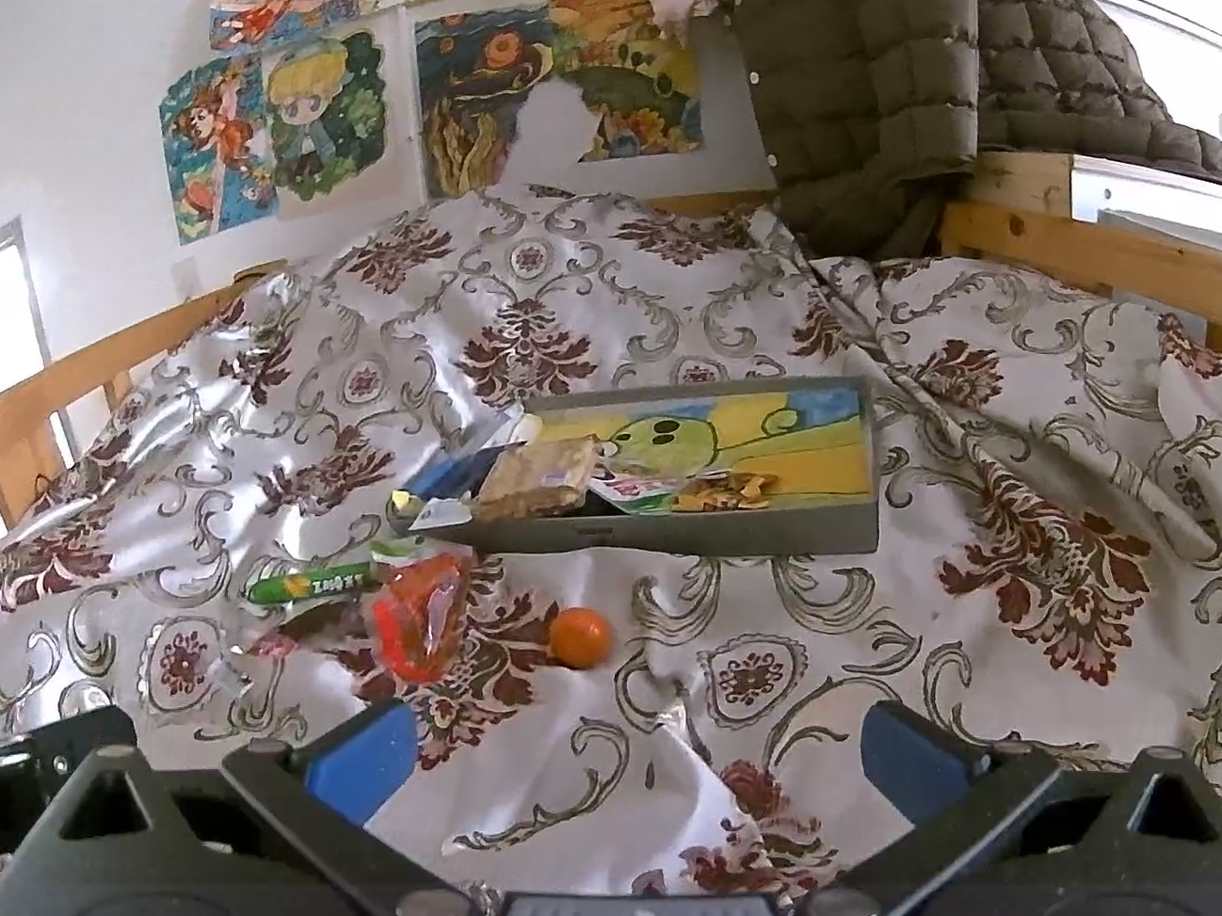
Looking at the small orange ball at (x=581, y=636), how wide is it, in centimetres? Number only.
3.7
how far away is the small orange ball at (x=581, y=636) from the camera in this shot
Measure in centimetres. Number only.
38.7
